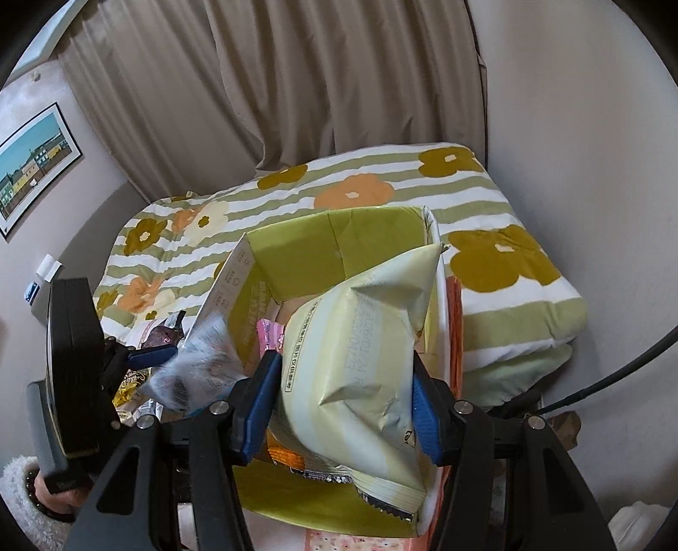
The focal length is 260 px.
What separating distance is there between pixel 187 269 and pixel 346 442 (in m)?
1.042

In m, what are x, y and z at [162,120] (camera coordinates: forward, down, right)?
(1.091, -0.940, -1.036)

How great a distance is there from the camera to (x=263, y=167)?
1.315 m

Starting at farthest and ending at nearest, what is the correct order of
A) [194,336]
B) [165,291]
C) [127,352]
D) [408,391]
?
[165,291], [194,336], [127,352], [408,391]

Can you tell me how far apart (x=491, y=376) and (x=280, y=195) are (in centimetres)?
99.6

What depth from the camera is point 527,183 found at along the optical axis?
0.723m

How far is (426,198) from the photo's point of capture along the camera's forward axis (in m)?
0.770

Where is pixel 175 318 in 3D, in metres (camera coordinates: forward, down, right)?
(0.389, 0.071, -0.286)

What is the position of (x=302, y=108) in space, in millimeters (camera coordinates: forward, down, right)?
(1070, -805, -176)

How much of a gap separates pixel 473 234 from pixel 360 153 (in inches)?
27.01

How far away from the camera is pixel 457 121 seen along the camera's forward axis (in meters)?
0.995

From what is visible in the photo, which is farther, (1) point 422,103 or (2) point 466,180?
(1) point 422,103

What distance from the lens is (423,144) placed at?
1.049m

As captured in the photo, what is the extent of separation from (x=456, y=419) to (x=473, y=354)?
0.411 meters

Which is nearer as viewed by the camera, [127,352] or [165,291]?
[127,352]

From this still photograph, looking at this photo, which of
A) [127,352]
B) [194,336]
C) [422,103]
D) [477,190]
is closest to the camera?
[127,352]

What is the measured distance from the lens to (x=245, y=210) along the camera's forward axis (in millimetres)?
1074

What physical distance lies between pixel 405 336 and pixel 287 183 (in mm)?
1118

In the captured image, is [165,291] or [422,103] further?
[422,103]

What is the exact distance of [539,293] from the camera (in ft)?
1.276

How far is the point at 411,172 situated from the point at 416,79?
0.512 meters

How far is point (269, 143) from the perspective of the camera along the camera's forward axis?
46.70 inches

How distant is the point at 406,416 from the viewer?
88 millimetres
